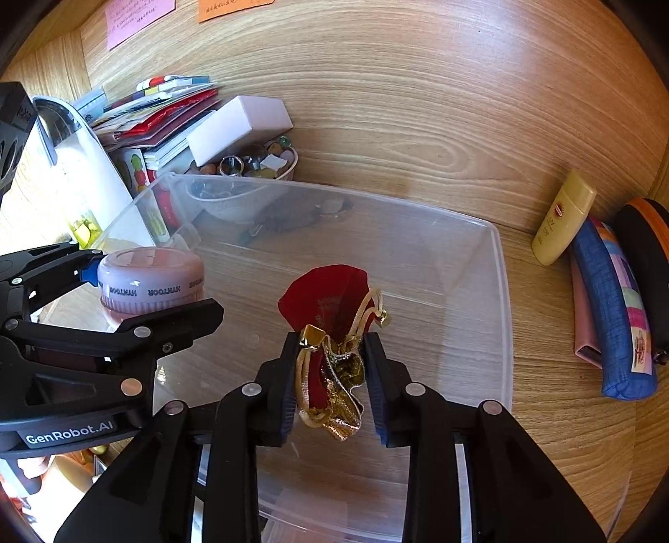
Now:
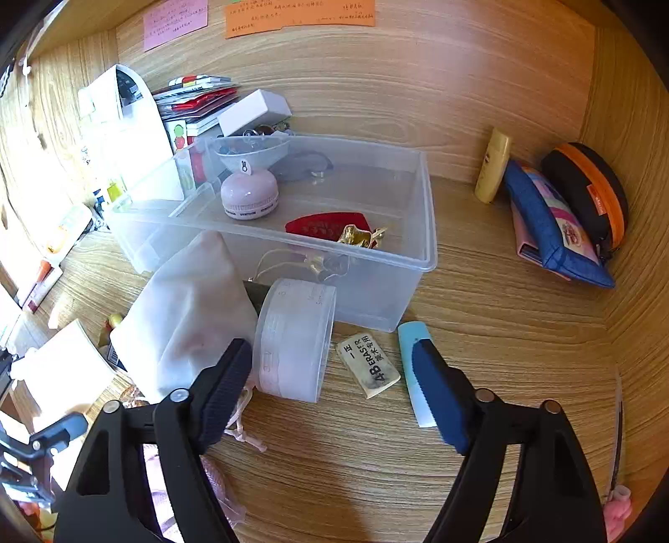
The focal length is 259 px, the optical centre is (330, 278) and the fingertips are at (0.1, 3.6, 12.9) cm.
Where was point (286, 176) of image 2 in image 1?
[285, 219]
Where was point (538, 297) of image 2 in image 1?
[584, 414]
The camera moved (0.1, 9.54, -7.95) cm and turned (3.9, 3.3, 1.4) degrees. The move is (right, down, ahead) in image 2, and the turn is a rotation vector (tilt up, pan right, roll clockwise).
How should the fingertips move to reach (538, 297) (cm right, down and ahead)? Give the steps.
Same point in image 1: (584, 414)
Lens distortion: too large to triangulate
Estimated depth ≈ 19.1 cm
Right of the camera ≈ 20.2 cm
Down from the camera ≈ 1.9 cm
From the fingertips = (right, down, depth) − fingertips = (20.2, 1.9, 19.1) − (0.1, 3.6, 12.9) = (20.1, -1.7, 6.2) cm
If I closed now, would that point be between the fingertips? no
